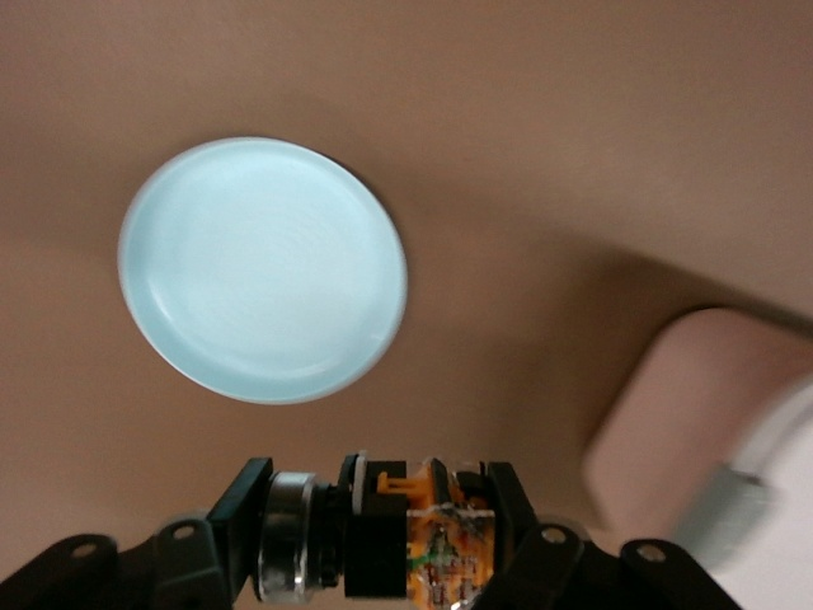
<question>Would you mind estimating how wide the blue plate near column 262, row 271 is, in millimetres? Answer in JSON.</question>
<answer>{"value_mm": 187}</answer>
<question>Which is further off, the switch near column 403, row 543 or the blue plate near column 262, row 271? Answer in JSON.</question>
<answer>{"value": "blue plate"}</answer>
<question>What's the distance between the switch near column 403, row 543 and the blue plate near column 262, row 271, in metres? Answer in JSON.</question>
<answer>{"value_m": 0.254}</answer>
